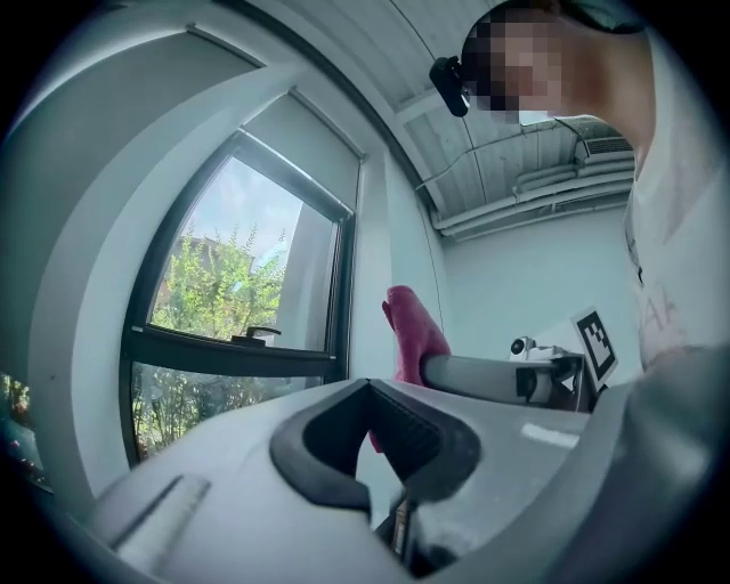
The distance between the lens and pixel [477, 307] is 69 in.
The estimated depth of pixel [518, 370] from the camera is 3 in.
Comparing pixel [493, 316] with pixel [224, 188], the object at greater depth is pixel [493, 316].
A string stretched from pixel [477, 307] to pixel [380, 319] would measure 63 in.
From the look of it, pixel [380, 319] is 27 in from the camera.
In this image, the depth of pixel [468, 305] is roughly 72 in.
